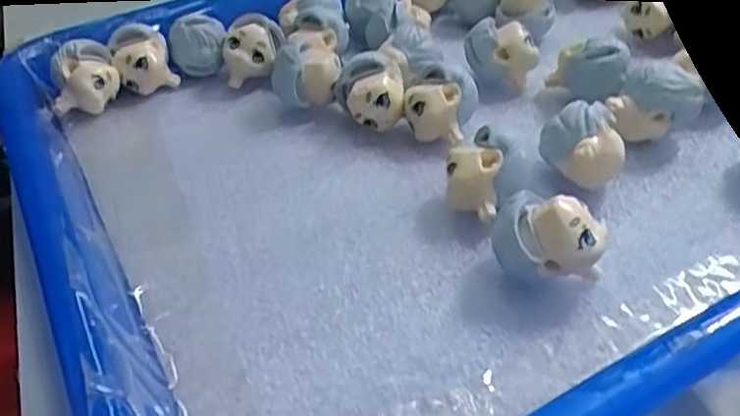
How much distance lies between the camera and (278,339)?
17.3cm

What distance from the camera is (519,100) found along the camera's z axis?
0.260 meters

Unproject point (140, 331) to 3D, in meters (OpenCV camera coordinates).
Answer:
(-0.058, 0.031, 0.174)

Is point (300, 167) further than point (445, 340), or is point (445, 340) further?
point (300, 167)

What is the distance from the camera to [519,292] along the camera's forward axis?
180 millimetres

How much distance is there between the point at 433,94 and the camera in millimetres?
228

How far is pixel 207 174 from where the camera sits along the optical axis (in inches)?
8.86

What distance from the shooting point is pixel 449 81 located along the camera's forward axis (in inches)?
9.07

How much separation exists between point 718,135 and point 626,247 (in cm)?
7.3

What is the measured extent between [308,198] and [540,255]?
0.243ft

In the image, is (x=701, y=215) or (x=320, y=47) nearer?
(x=701, y=215)

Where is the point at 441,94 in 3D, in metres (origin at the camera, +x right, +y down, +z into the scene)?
(0.024, -0.038, 0.228)

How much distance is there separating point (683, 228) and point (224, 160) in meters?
0.147

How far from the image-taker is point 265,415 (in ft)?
0.513

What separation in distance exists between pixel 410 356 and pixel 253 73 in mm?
147

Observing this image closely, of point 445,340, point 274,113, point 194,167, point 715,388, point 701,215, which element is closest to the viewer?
point 715,388

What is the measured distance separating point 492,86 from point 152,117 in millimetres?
133

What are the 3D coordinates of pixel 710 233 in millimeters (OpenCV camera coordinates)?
(97, 7, 197)

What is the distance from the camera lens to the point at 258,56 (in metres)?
0.268

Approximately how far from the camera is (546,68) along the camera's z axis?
26.5 centimetres

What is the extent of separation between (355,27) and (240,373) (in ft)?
0.557

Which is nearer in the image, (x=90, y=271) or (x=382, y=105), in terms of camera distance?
(x=90, y=271)

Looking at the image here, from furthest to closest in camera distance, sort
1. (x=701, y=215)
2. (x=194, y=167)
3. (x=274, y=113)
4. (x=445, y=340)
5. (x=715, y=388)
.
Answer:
(x=274, y=113)
(x=194, y=167)
(x=701, y=215)
(x=445, y=340)
(x=715, y=388)
